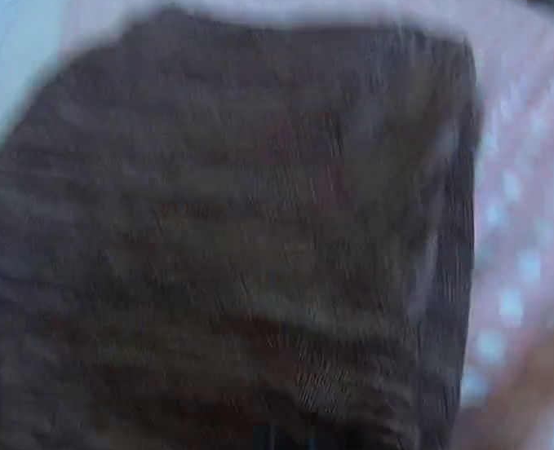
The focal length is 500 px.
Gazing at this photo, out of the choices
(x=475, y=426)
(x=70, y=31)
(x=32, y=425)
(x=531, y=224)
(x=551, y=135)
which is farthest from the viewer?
(x=70, y=31)

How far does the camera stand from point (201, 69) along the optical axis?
24.3cm

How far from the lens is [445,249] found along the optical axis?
162 mm

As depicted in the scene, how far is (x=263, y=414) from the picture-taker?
0.441ft

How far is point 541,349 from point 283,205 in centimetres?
10.0

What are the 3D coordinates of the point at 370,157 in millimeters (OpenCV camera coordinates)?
(36, -27, 192)

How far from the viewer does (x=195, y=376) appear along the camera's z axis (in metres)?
0.146

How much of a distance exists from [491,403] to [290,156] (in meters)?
0.117

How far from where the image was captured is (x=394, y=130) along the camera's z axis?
203 mm

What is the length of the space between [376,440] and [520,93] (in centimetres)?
19.8

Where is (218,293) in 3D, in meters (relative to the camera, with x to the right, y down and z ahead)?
(-0.019, 0.022, 0.161)

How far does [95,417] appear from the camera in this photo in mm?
145

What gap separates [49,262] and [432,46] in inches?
8.40

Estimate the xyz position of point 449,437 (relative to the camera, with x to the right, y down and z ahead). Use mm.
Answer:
(48, 57, 123)

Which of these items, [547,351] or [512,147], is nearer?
[547,351]

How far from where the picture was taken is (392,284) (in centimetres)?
15.0

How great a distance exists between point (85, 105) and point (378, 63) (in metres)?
0.144

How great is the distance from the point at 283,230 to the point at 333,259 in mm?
22

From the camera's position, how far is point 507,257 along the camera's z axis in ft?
0.543

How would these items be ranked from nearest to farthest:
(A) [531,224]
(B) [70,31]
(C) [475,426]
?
1. (C) [475,426]
2. (A) [531,224]
3. (B) [70,31]

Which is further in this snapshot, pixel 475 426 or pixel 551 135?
pixel 551 135

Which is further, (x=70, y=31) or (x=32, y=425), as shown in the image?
(x=70, y=31)

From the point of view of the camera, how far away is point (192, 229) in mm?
180
